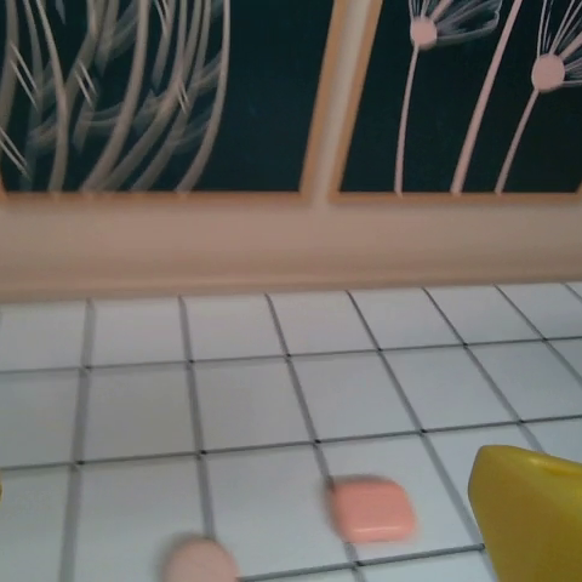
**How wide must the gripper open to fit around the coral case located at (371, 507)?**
6.1 cm

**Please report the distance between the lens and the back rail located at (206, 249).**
55.4 cm

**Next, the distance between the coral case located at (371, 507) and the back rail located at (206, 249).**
31.9 cm

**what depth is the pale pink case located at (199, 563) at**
31.4 cm

